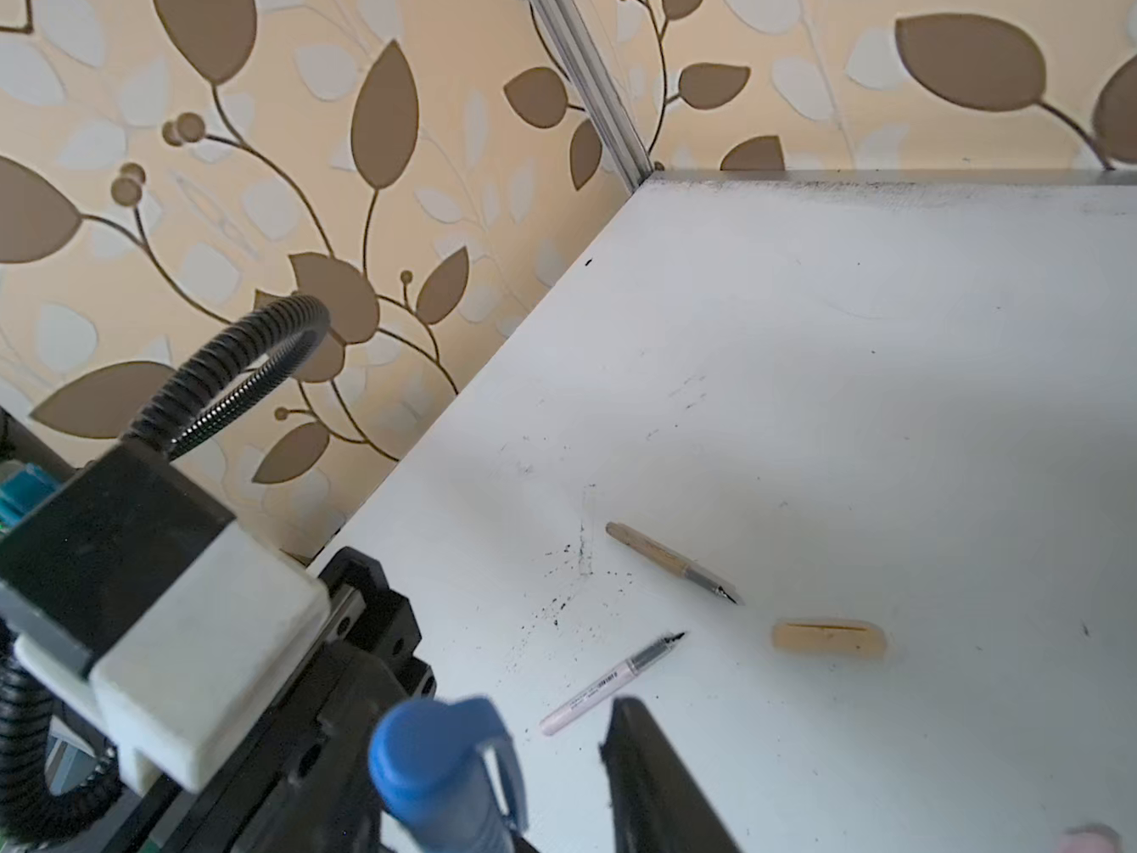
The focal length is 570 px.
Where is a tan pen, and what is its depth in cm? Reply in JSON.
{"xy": [669, 563], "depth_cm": 42.6}
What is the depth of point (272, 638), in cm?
9.1
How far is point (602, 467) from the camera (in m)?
0.531
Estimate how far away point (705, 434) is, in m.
0.485
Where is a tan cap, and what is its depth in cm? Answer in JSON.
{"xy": [828, 640], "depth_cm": 33.6}
